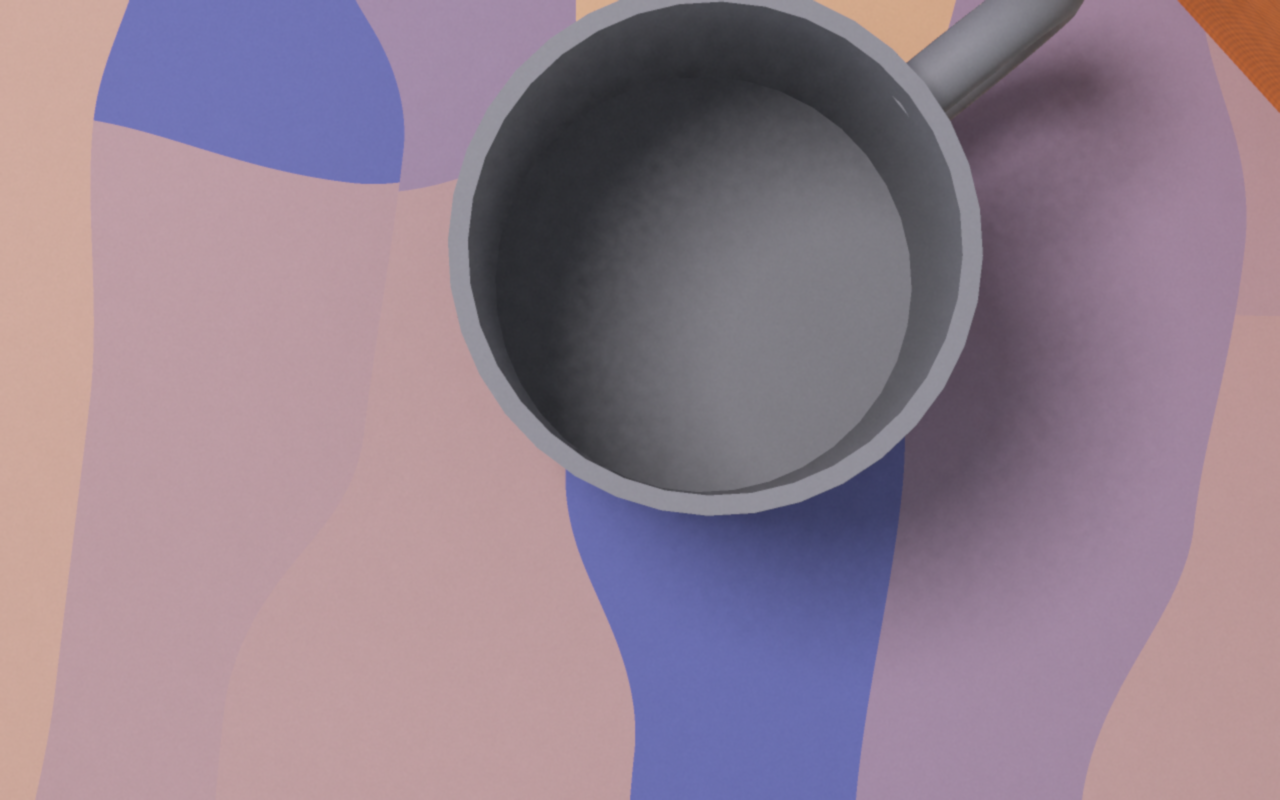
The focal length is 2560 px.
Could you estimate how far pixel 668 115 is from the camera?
45.8cm

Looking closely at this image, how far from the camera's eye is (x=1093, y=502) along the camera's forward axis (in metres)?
0.46

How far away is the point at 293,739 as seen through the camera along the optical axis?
459 millimetres

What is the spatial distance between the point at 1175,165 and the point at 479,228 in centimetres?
13.6

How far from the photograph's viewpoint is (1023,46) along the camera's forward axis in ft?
1.30

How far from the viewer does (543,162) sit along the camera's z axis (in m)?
0.46

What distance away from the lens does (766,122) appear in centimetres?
45.8

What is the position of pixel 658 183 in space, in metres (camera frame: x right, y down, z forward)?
(0.003, -0.039, 0.458)

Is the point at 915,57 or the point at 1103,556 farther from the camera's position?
the point at 1103,556

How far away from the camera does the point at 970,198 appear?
38.5 centimetres

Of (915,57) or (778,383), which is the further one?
(778,383)

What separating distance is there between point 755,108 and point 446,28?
0.06 m

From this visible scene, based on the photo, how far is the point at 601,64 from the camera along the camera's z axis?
417 mm

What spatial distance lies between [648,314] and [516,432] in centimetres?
3.2

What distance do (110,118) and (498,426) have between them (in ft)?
0.29

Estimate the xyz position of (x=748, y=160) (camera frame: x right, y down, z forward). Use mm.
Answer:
(19, -43, 458)
